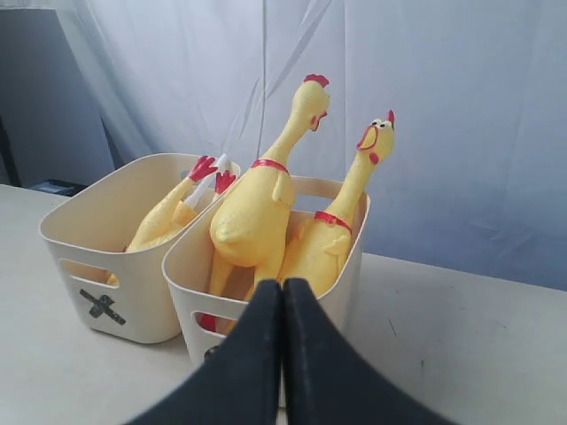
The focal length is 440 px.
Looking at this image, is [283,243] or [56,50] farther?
[56,50]

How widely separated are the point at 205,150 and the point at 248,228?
0.451m

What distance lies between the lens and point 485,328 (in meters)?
0.522

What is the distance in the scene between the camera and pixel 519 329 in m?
0.517

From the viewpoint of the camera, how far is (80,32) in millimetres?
947

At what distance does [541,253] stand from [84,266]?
63.9 cm

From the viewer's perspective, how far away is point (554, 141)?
591mm

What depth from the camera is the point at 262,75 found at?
74.0cm

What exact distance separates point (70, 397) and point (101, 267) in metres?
0.143

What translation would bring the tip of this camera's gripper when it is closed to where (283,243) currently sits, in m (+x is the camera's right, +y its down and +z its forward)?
(0.002, 0.025, 0.376)

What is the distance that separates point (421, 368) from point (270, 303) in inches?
17.23

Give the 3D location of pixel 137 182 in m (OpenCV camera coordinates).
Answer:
(-0.216, -0.017, 0.655)

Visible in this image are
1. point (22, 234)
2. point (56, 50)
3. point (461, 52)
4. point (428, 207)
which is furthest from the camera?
point (56, 50)

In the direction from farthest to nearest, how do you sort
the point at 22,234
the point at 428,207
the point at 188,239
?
1. the point at 22,234
2. the point at 428,207
3. the point at 188,239

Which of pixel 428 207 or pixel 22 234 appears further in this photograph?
pixel 22 234

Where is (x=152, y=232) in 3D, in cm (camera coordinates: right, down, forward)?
(-16.1, 4.8, 54.5)

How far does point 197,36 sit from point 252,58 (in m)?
0.114

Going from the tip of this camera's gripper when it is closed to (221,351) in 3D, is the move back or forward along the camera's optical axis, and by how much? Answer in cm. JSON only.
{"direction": "back", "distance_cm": 3.9}

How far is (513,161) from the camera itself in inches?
24.64

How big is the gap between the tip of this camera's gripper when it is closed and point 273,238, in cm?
36.2

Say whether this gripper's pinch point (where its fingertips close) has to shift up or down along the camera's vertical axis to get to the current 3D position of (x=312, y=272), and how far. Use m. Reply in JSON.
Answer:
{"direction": "down", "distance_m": 0.053}

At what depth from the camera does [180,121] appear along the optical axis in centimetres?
87.1

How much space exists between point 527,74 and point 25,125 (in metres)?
1.285

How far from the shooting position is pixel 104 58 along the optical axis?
36.06 inches

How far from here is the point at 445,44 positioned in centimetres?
59.8

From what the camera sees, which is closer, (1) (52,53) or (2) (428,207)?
(2) (428,207)

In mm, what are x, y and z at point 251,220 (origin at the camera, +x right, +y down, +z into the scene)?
(-33, 28, 464)
